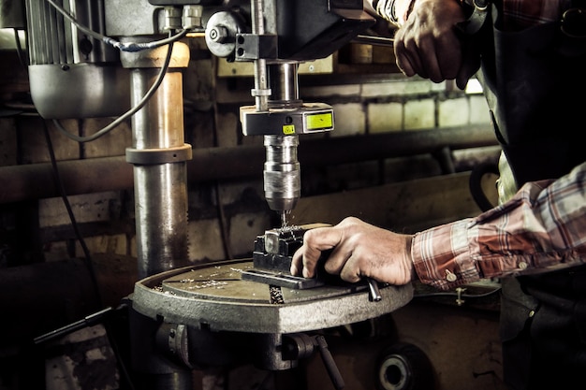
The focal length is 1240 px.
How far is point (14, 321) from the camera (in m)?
1.744
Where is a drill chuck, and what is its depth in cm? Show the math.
Location: (282, 172)
Edge pixels: (281, 136), (283, 210)
Span in the image = sqrt((283 - 281)**2 + (210 - 136)**2) = 74 px
True span ~ 8.7 cm
Depth = focal length * true span / span in the image = 1240 * 8.7 / 74 = 145.8 cm
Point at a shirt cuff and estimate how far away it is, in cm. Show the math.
Location: (445, 255)
Edge pixels: (437, 287), (454, 222)
Span in the image = sqrt((454 - 437)**2 + (287 - 222)**2) = 67 px
True span ~ 7.8 cm
Depth = focal length * true span / span in the image = 1240 * 7.8 / 67 = 144.4 cm
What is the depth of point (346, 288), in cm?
140.6
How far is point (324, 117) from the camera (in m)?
1.445
